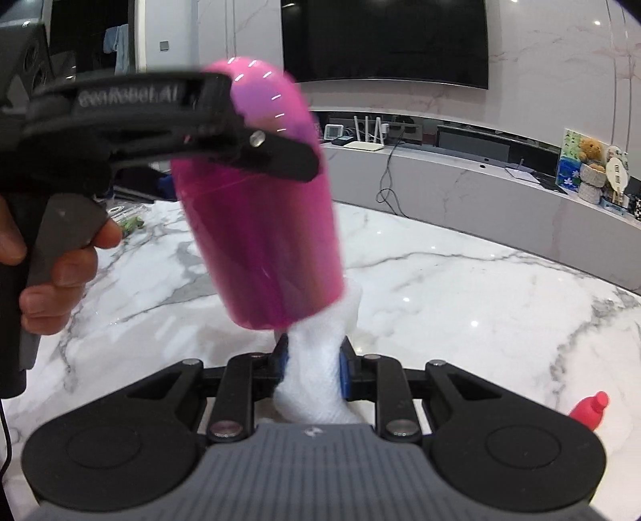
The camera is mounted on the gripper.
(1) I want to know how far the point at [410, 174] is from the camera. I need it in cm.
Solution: 132 cm.
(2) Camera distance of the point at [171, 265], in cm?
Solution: 35 cm.
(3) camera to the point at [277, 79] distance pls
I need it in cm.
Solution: 13 cm.
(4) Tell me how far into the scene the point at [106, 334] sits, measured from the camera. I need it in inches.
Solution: 9 in.
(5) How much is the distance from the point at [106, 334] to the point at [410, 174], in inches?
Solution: 54 in.
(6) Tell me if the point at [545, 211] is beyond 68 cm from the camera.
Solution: Yes.
